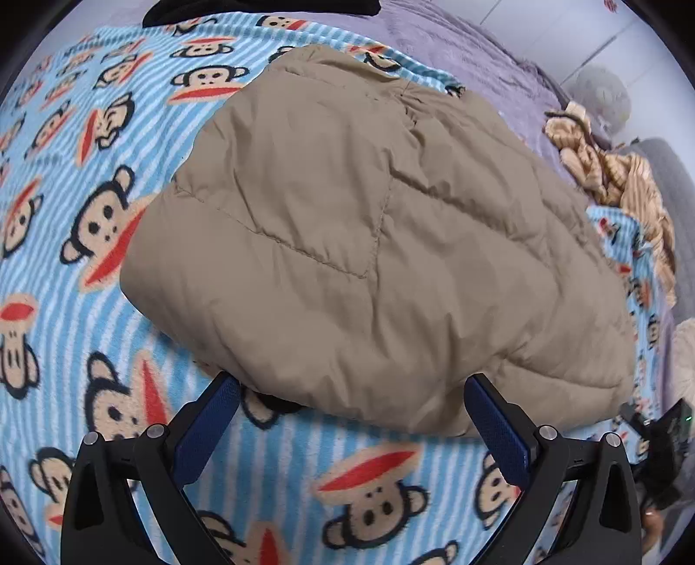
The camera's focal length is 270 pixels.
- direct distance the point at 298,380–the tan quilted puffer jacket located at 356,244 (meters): 0.062
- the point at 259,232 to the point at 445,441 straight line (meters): 0.172
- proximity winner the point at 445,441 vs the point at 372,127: point at 372,127
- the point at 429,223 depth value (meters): 0.121
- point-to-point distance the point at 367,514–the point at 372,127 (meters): 0.228
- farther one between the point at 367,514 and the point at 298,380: point at 367,514
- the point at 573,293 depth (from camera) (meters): 0.133
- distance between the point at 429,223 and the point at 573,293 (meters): 0.116
